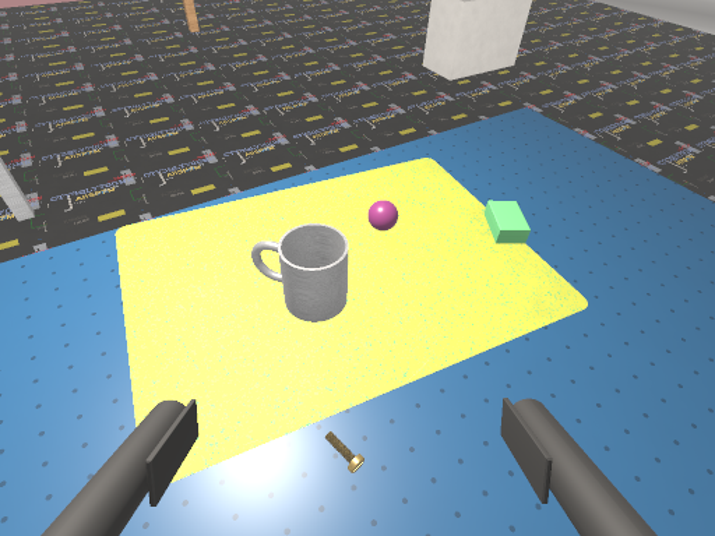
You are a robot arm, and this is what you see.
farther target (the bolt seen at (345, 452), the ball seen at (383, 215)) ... the ball
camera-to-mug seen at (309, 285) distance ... 412 mm
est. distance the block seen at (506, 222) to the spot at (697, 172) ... 2044 mm
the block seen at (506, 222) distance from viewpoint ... 544 mm
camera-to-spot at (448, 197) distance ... 622 mm
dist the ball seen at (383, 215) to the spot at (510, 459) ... 303 mm
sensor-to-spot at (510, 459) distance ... 357 mm
